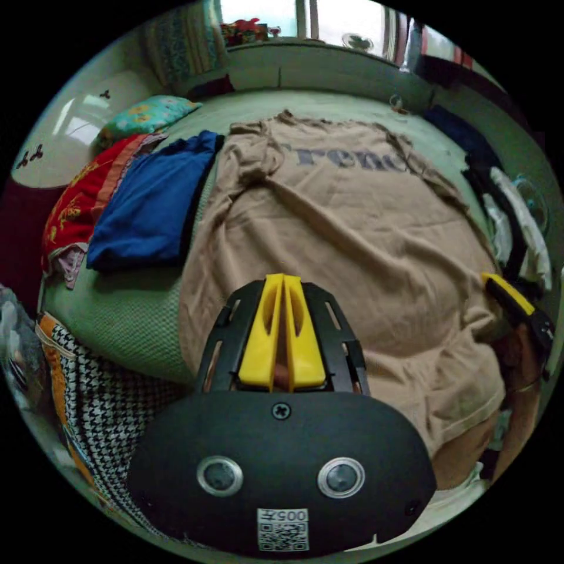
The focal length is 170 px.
If you measured from the camera, would the spot at pixel (x=345, y=148) or the spot at pixel (x=185, y=183) be closer?
[1] the spot at pixel (x=345, y=148)
[2] the spot at pixel (x=185, y=183)
[2]

How much distance separates the camera from the spot at pixel (x=238, y=241)?
[1] 13.9 cm
[2] 23.5 cm
[3] 8.2 cm
[2]

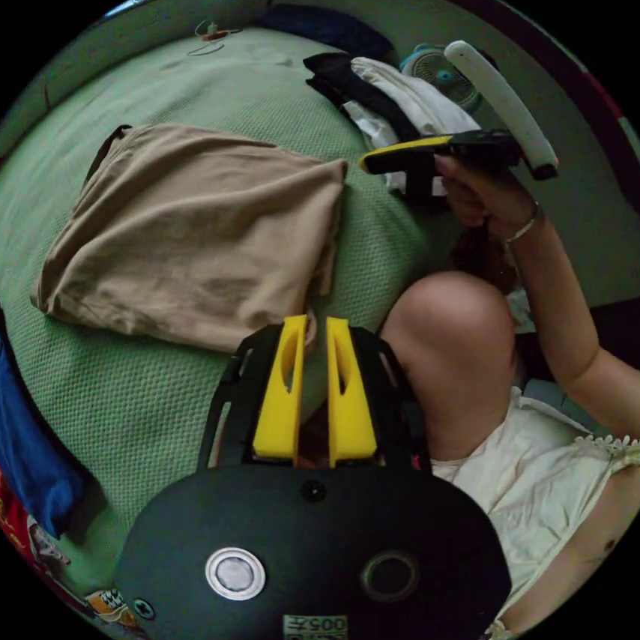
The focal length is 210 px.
If you measured from the camera, would the spot at pixel (x=395, y=193) or the spot at pixel (x=269, y=220) be closer?
[1] the spot at pixel (x=269, y=220)
[2] the spot at pixel (x=395, y=193)
[1]

How much distance separates the camera from the spot at pixel (x=288, y=168)?
[1] 63.8 cm
[2] 42.8 cm
[3] 19.3 cm
[4] 28.7 cm
[4]

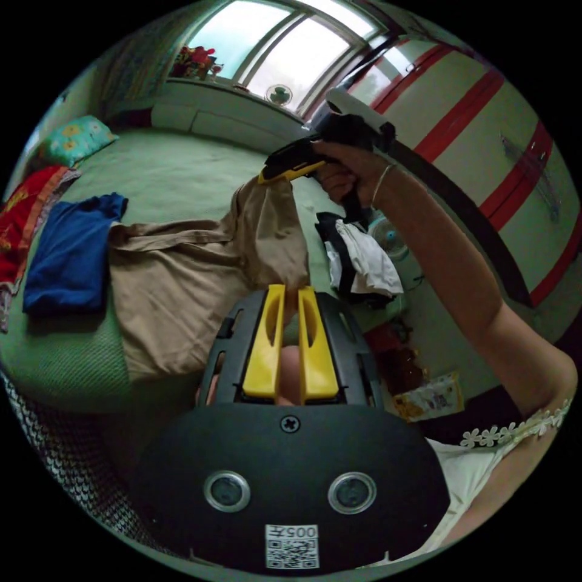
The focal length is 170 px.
If you measured from the camera, would the spot at pixel (x=332, y=227) or the spot at pixel (x=220, y=264) be closer?
[1] the spot at pixel (x=332, y=227)
[2] the spot at pixel (x=220, y=264)
[2]

How much distance separates the camera from the spot at pixel (x=207, y=291)?
[1] 17.5 cm
[2] 37.5 cm
[2]

